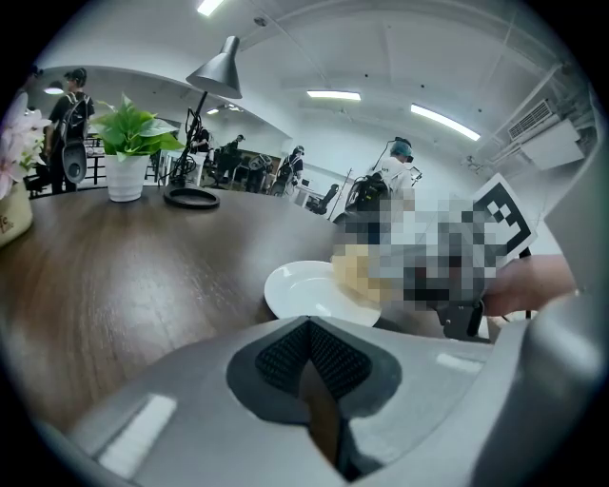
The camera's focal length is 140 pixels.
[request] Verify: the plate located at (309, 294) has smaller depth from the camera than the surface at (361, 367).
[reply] no
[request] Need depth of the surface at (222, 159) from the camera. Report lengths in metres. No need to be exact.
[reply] I'd say 2.45 metres.
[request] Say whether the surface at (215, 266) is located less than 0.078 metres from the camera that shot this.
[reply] no
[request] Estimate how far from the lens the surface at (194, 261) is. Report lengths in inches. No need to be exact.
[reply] That's 6 inches.
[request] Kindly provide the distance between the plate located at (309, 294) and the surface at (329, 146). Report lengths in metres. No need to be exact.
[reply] Looks like 4.33 metres.
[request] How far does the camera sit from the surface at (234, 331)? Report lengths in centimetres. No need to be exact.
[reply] It's roughly 10 centimetres from the lens.
